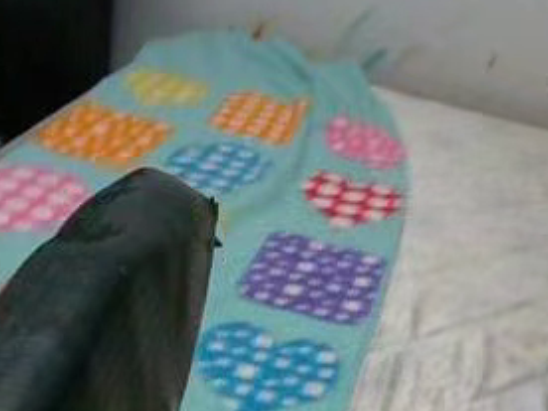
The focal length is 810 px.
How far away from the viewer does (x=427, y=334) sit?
0.757m

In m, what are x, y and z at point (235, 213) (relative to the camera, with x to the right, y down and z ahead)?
(-0.039, 0.009, 0.896)

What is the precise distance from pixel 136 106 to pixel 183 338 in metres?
1.004

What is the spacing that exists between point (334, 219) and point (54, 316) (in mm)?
854

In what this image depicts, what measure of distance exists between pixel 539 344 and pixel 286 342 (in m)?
0.249

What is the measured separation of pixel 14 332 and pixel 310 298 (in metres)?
0.723

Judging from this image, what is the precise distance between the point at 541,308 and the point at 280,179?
0.340 m

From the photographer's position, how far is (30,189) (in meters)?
0.885

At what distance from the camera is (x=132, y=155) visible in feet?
3.195

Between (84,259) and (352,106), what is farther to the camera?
(352,106)

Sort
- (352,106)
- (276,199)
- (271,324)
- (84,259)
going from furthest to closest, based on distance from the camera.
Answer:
(352,106) > (276,199) > (271,324) > (84,259)

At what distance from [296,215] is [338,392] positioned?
28.0 cm

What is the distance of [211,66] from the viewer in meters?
1.223

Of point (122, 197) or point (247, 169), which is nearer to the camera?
point (122, 197)

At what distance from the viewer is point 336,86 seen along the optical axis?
1.230 metres

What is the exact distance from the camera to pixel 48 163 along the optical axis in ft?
3.055

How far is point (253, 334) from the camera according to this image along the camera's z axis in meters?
0.728

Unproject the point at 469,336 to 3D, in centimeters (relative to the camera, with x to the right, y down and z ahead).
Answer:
(18.8, 12.7, 76.5)

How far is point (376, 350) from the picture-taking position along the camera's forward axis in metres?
0.732

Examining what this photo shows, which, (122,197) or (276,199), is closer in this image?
(122,197)

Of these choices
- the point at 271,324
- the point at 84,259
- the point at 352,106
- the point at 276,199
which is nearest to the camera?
the point at 84,259

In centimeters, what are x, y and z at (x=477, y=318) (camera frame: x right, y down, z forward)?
(20.2, 11.4, 78.8)

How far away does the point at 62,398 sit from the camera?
0.214ft
